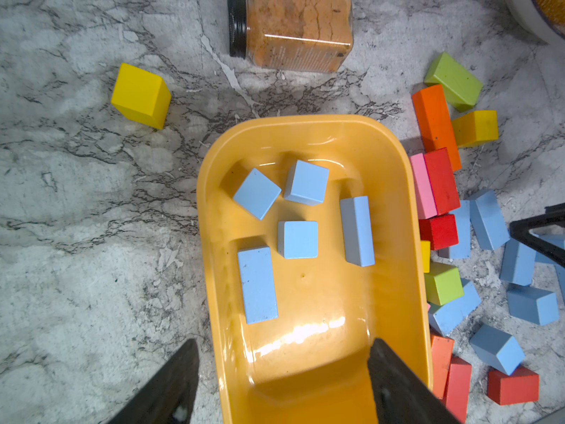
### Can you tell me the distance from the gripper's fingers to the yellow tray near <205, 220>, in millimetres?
~88 millimetres

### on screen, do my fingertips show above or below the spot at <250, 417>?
above

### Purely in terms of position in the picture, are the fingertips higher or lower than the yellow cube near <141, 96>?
lower

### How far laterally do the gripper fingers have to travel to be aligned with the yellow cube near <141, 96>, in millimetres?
left: 103 millimetres

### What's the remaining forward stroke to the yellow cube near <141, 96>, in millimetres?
~132 millimetres

